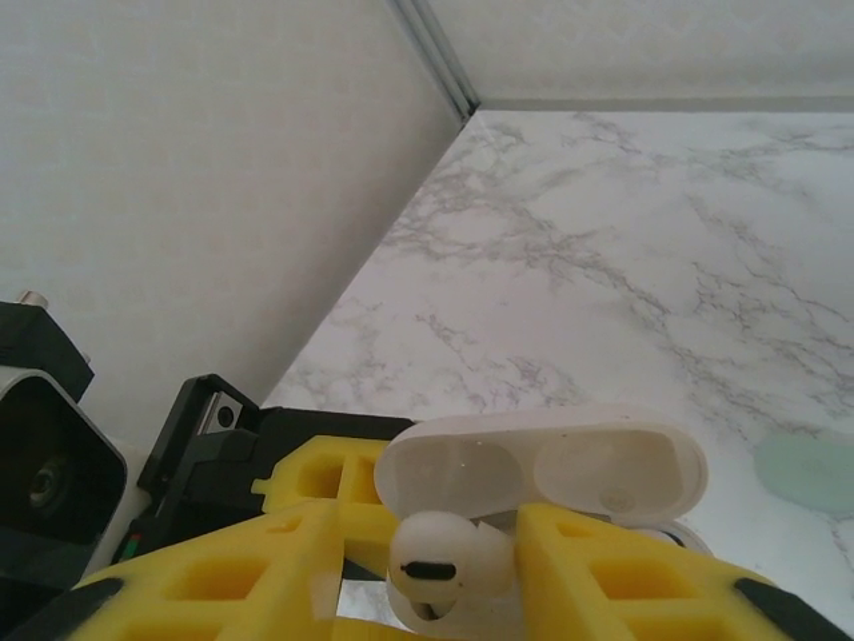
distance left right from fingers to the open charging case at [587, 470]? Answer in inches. 1.0 right
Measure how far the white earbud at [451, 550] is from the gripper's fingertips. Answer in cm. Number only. 0.8
